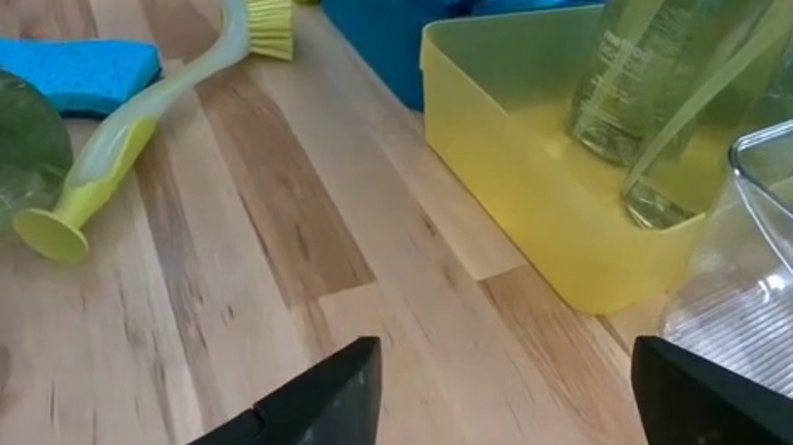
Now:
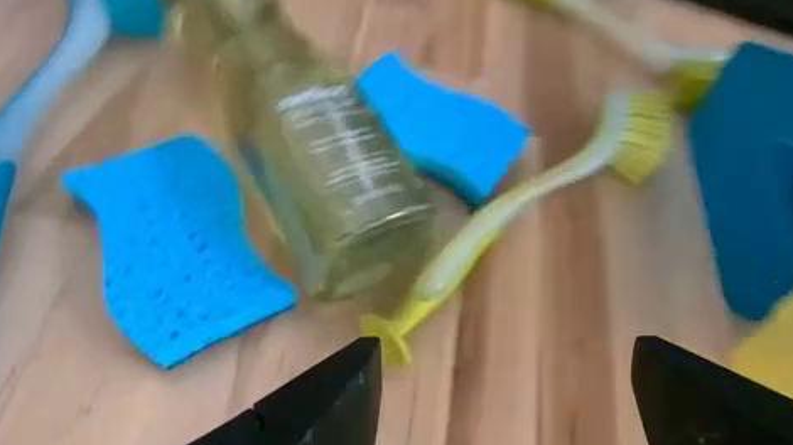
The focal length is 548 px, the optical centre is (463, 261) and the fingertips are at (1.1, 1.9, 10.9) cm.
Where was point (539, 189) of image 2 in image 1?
[184, 79]
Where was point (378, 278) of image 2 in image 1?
[28, 195]
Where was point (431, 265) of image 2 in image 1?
[79, 157]
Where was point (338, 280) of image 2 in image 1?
out of view
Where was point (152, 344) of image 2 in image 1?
out of view
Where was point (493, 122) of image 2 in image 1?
[119, 50]
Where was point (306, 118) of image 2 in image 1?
out of view
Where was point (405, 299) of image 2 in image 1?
[63, 192]
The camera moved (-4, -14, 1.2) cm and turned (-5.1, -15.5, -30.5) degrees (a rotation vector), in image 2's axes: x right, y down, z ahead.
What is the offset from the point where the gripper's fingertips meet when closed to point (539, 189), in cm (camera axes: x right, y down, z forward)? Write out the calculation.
Same point in image 1: (184, 79)
Lens distortion: small
Corrected for the turn = (184, 79) rotated by (5.1, 15.5, 30.5) degrees = (473, -38)
Disparity in y = -38 - 189 = -227 px
Pixels from centre = -38 - 261 = -299 px
Depth = (focal length × move down - pixels from centre × move ahead) / disparity = (548 × (-14) - (-299) × 1.2) / (-227) = (-7672 - (-358.8)) / (-227) = -7313.2 / (-227) = 32.2 cm
Right of the camera = (x - centre x) × depth / focal length = (539 - 463) × 32.2 / 548 = 4.5 cm
Down from the camera = (y - centre y) × depth / focal length = (189 - 261) × 32.2 / 548 = -4.2 cm
Offset = (right, down, depth) - fingertips = (4.5, -4.2, 32.2) - (1.1, 1.9, 10.9) = (3.4, -6.1, 21.3) cm
Would closing now pinch that exact spot? no
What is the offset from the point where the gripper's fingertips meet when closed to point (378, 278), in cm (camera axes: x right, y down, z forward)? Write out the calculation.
Same point in image 1: (28, 195)
Lens distortion: small
Corrected for the turn = (28, 195) rotated by (5.1, 15.5, 30.5) degrees = (307, 6)
Disparity in y = 6 - 278 = -272 px
Pixels from centre = 6 - 261 = -255 px
Depth = (focal length × move down - pixels from centre × move ahead) / disparity = (548 × (-14) - (-255) × 1.2) / (-272) = (-7672 - (-306)) / (-272) = -7366 / (-272) = 27.1 cm
Right of the camera = (x - centre x) × depth / focal length = (378 - 463) × 27.1 / 548 = -4.2 cm
Down from the camera = (y - centre y) × depth / focal length = (278 - 261) × 27.1 / 548 = 0.8 cm
Offset = (right, down, depth) - fingertips = (-4.2, 0.8, 27.1) - (1.1, 1.9, 10.9) = (-5.3, -1.1, 16.2) cm
Would closing now pinch that exact spot? no
